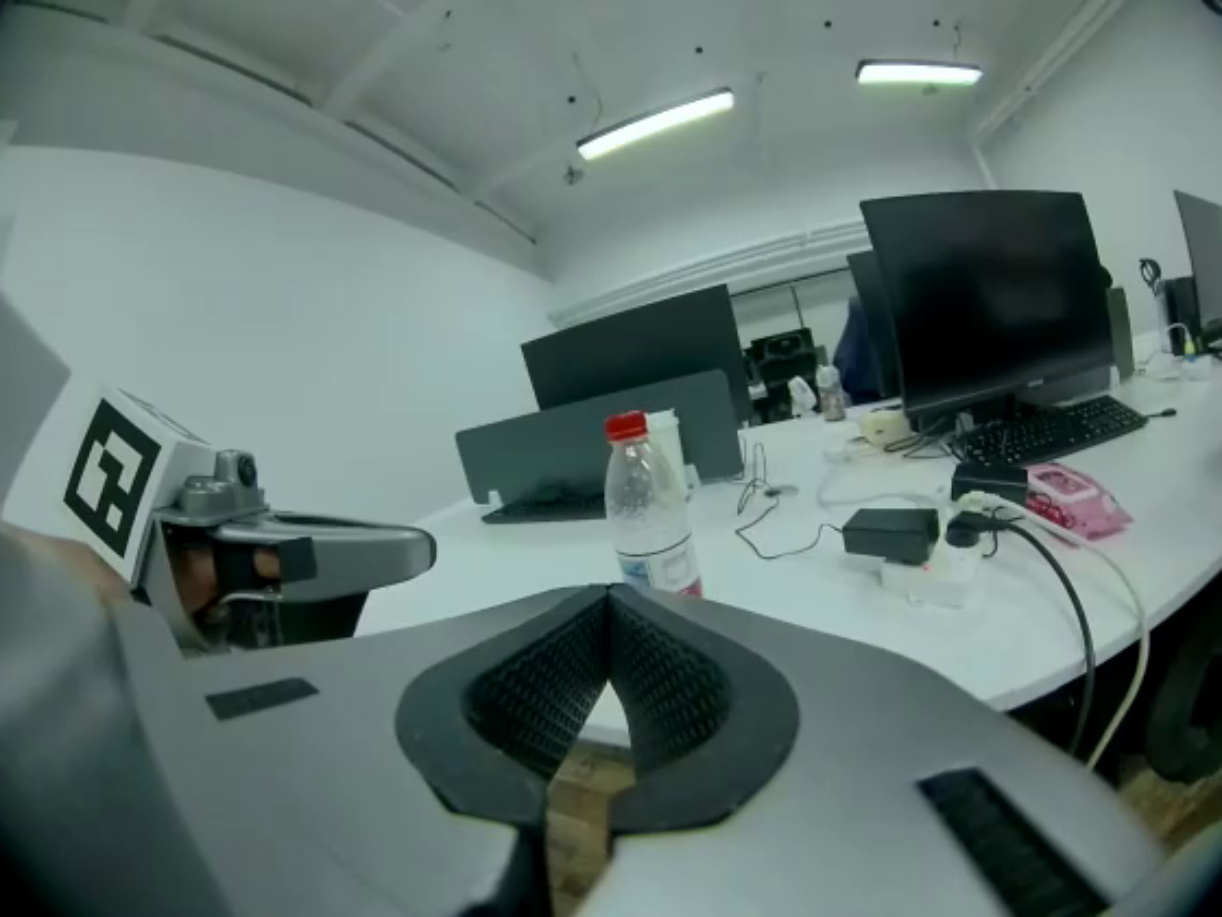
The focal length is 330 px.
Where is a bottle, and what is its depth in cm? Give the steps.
Pixel: (651, 501)
Opposite edges: (607, 513), (687, 499)
Size in pixels = sqrt((687 - 607)^2 + (513 - 499)^2) = 81 px
Real size ≈ 6.1 cm
Depth = focal length * real size / size in pixels = 330 * 6.1 / 81 = 24.9 cm
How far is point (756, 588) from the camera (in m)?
0.338
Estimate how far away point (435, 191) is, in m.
2.192
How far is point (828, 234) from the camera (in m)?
2.609
